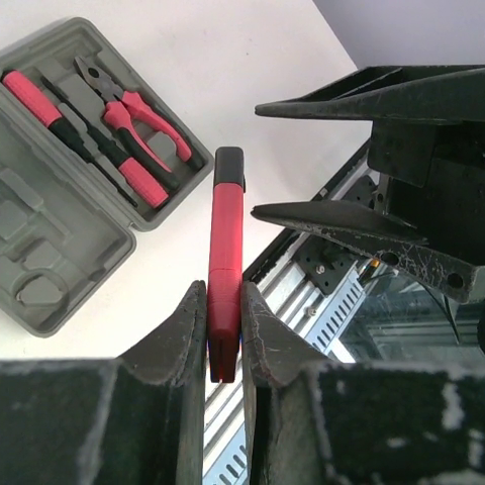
I'm trying to tell which is farther from the camera, the grey moulded plastic tray or the red cutter. Use a full sentence.
Of the grey moulded plastic tray and the red cutter, the more remote from the camera is the grey moulded plastic tray.

What is the true 3D distance from the grey moulded plastic tray seen at (8, 212) to the red cutter seen at (225, 243)? Round it. Use a full sentence.
The direct distance between the grey moulded plastic tray seen at (8, 212) and the red cutter seen at (225, 243) works out to 25cm.

